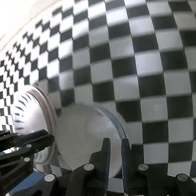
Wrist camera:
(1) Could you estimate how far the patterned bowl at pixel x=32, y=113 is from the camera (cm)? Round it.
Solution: 32 centimeters
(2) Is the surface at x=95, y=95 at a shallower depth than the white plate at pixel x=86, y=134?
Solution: no
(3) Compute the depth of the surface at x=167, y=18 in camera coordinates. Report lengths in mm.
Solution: 180 millimeters
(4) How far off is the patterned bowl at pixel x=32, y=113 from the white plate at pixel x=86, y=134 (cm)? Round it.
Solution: 21 centimeters
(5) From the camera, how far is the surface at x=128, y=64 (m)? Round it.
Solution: 0.22 meters
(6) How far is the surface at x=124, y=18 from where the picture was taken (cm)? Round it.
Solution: 22 centimeters
